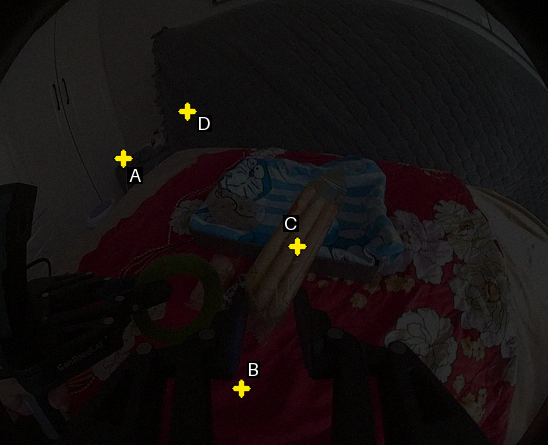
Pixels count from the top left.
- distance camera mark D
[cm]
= 65.7
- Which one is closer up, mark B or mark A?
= mark B
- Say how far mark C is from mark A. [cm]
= 173.7
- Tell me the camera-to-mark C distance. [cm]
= 9.8
